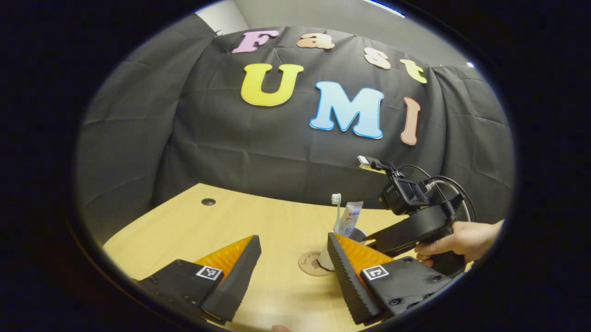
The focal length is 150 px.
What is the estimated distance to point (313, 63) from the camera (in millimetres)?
685

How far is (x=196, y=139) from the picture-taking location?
2.535 ft

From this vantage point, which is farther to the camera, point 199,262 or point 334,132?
point 334,132

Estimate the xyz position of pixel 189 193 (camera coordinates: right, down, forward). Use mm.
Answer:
(-485, 125, 543)

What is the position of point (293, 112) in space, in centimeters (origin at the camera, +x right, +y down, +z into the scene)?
(-0.8, -35.5, 74.4)

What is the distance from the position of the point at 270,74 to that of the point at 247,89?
17.8 centimetres

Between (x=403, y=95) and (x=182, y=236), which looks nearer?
(x=182, y=236)

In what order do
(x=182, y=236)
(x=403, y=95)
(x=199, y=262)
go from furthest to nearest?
(x=403, y=95)
(x=182, y=236)
(x=199, y=262)

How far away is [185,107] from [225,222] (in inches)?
37.07

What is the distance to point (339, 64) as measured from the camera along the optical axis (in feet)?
2.216

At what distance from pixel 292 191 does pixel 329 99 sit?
0.621 meters

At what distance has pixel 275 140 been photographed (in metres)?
0.771

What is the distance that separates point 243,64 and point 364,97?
0.814m

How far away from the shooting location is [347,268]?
7.4 centimetres

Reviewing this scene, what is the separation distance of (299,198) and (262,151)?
36.0cm

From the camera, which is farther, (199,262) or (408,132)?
(408,132)

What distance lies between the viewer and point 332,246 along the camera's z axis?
0.117m

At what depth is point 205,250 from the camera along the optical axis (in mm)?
272

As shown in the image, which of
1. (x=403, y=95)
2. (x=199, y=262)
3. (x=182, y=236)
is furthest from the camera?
(x=403, y=95)

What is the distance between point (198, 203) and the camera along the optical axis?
0.481 meters

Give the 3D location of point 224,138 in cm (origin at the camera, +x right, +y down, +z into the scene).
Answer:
(-41.5, -21.1, 77.2)

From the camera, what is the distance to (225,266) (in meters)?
0.076

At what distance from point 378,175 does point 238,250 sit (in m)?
0.868
